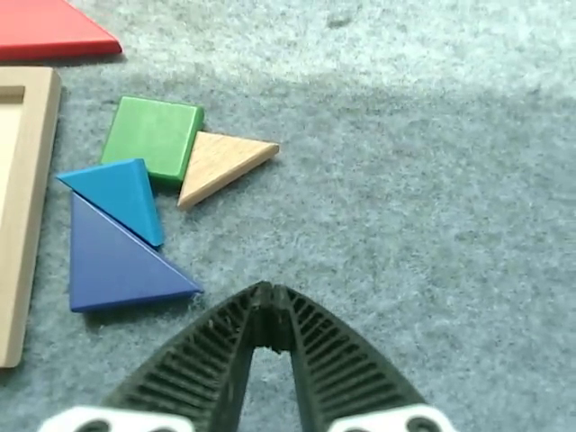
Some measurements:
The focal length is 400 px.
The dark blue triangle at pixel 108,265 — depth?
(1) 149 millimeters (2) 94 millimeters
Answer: 1
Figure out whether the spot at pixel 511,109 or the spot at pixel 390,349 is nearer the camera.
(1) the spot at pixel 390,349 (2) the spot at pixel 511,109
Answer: 1
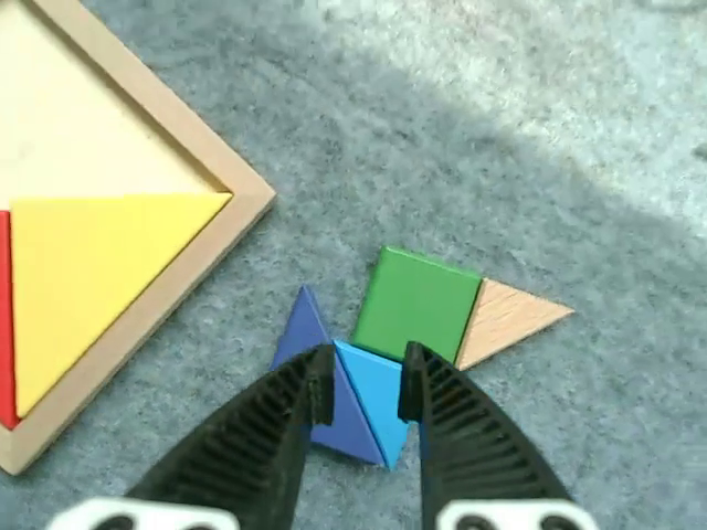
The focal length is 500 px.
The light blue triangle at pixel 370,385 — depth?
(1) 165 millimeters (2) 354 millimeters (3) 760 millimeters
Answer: 1
